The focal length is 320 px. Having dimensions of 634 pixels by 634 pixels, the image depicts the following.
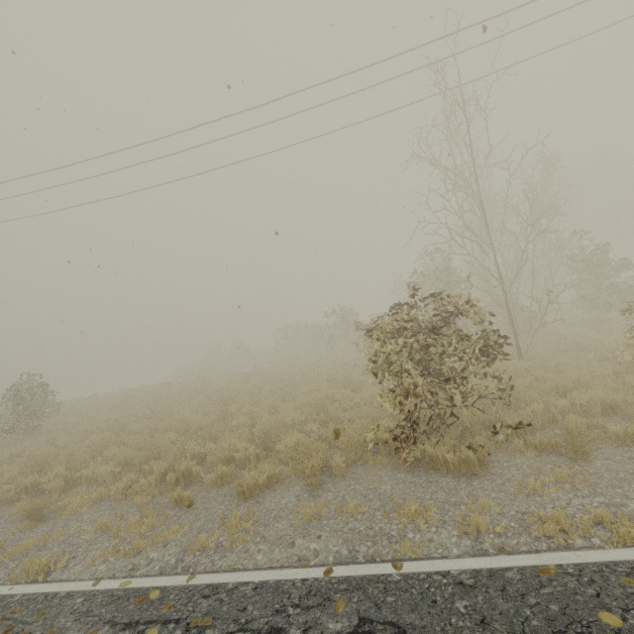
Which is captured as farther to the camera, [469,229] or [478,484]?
[469,229]

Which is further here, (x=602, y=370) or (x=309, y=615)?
(x=602, y=370)

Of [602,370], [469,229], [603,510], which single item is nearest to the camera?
[603,510]

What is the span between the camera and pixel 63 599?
13.0 feet

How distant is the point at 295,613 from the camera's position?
314 cm

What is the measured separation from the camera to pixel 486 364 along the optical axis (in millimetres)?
6320

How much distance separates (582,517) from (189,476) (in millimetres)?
7013

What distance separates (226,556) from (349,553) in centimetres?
174

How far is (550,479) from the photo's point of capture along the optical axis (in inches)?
185

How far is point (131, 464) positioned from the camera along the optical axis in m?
8.55

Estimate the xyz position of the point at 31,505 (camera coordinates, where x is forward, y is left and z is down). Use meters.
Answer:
(6.44, 5.81, 3.83)

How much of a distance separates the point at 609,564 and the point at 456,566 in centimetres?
139

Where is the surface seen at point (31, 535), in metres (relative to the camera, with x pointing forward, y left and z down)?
(6.08, 5.48, 4.19)

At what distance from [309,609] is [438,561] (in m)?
1.46

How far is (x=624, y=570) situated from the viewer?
9.66 ft

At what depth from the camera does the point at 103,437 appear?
10625 millimetres

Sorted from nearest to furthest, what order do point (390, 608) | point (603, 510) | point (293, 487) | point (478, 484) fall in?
point (390, 608)
point (603, 510)
point (478, 484)
point (293, 487)

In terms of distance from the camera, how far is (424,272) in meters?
15.2

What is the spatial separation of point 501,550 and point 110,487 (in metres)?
7.43

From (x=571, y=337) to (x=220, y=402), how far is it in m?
15.3

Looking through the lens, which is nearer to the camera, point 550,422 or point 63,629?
point 63,629

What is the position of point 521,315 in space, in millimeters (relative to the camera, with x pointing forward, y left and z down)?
(15422, -9952, -72)

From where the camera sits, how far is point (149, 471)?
786cm
